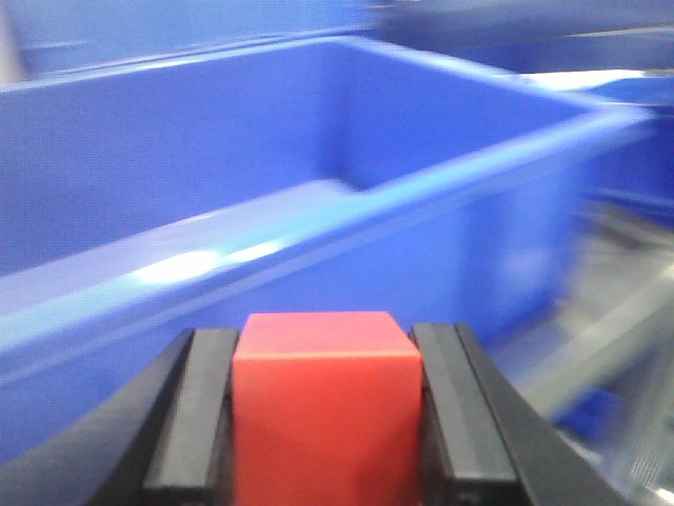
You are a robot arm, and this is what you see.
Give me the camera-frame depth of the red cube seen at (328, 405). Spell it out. ninety-three millimetres
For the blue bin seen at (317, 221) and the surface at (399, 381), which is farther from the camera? the blue bin seen at (317, 221)
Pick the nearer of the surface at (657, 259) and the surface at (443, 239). the surface at (443, 239)
